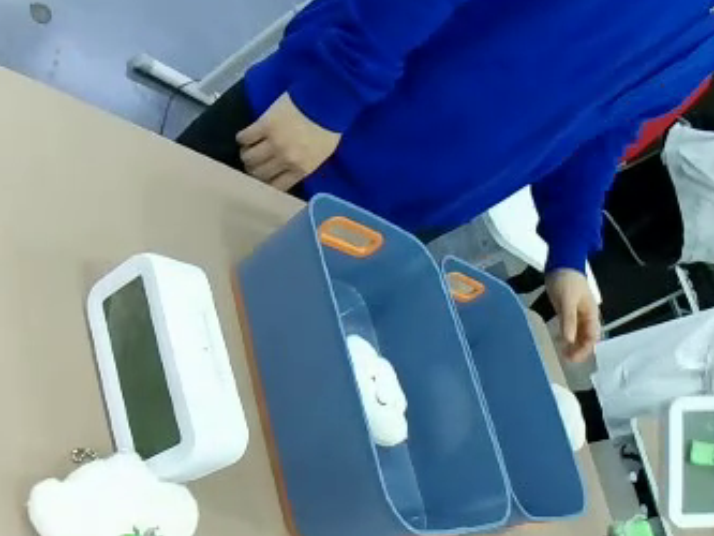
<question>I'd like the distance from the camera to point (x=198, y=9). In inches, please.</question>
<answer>93.3</answer>
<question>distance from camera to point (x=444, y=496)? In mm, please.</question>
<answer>689</answer>
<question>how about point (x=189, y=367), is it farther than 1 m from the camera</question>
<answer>No</answer>
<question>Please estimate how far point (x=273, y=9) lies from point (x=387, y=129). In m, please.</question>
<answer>2.172</answer>
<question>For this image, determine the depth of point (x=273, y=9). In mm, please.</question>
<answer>2803</answer>
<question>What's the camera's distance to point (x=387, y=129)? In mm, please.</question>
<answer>823</answer>
